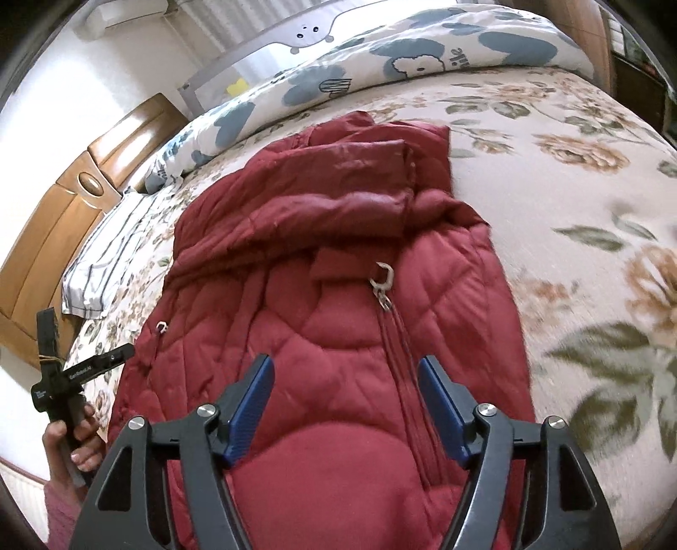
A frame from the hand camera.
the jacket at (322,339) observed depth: 186 millimeters
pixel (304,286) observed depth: 223 millimeters
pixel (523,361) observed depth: 116 millimeters
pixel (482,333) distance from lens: 132 millimeters
